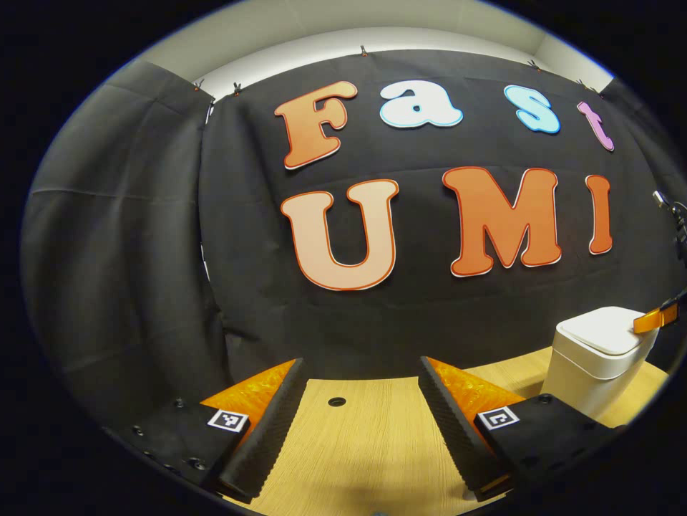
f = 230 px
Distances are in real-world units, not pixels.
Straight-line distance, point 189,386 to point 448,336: 78.5 cm.
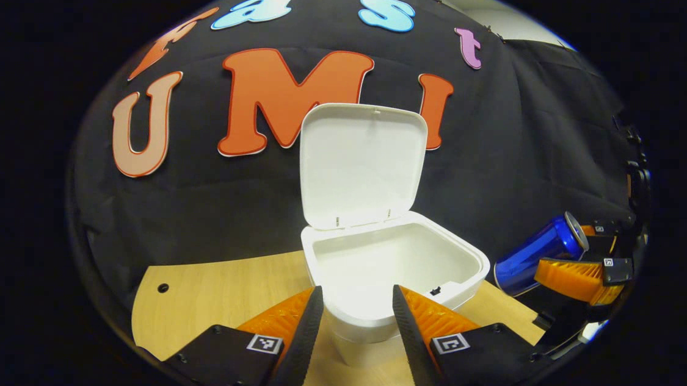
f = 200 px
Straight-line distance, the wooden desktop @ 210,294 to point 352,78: 75.9 cm.
